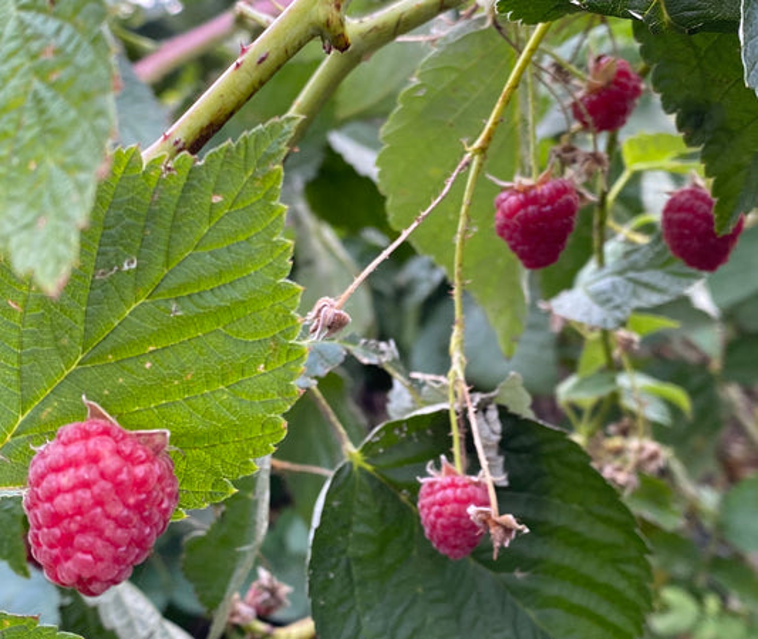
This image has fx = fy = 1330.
Give your best guess for how wide the raspberry at (98, 503) is.
Answer: Approximately 0.019 m.
I'm trying to figure out if the green leaf at (438, 155) or the raspberry at (98, 503) is closer to the camera. Which?
Answer: The raspberry.
I'm wondering how far the raspberry at (98, 503) is from the green leaf at (438, 155).
Answer: Approximately 0.110 m.
